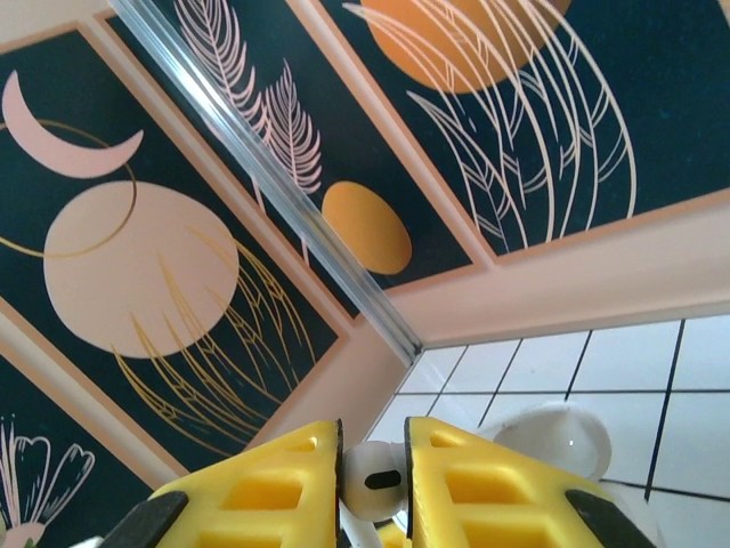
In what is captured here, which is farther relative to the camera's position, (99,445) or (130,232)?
(130,232)

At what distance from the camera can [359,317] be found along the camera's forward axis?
823 mm

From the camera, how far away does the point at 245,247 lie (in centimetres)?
72.3

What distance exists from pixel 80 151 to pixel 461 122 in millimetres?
509

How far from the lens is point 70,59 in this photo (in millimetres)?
625

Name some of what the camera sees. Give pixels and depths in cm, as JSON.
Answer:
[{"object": "white earbud", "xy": [371, 477], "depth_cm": 8.4}]

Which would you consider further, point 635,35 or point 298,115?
point 298,115

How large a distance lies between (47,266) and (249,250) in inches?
10.68

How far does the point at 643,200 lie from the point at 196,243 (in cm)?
58.5

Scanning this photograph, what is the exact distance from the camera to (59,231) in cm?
57.8

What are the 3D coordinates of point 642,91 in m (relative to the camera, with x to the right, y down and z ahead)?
(0.248, -0.166, 0.397)

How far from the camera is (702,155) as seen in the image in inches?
15.88

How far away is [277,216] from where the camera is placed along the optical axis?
0.77 meters

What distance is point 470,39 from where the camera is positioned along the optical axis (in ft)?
1.49

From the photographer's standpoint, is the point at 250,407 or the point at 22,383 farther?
the point at 250,407

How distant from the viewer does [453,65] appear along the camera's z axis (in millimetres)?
480

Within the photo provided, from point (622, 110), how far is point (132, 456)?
2.232ft

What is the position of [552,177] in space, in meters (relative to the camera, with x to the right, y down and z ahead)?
(0.208, -0.112, 0.497)
